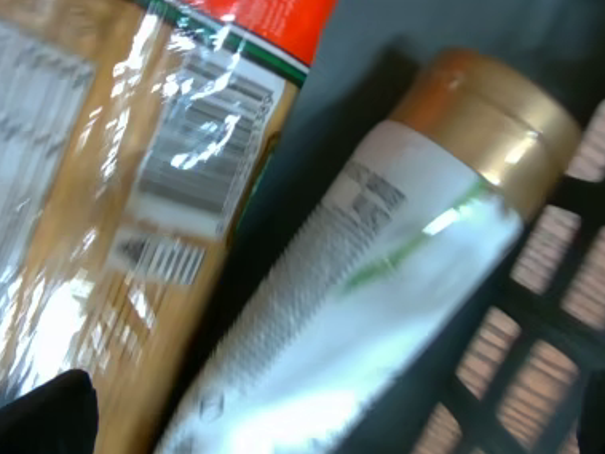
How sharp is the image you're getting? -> It is rather blurry, with bright glare on the shiny surfaces.
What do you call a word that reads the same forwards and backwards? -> A palindrome
Do you think the spot at pixel (x=288, y=138) or the spot at pixel (x=82, y=146) is closer to the camera? -> the spot at pixel (x=82, y=146)
What depth does the camera see the spot at pixel (x=216, y=10) at in mm? Roughly is fine. -> about 119 mm
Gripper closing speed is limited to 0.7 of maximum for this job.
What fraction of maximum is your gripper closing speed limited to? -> It is limited to 0.7 of maximum.
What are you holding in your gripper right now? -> Nothing that I can see
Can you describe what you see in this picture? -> A white tube or bottle with a shiny gold cap lies beside a clear-wrapped brown package with a barcode, in a dark container with slotted openings.
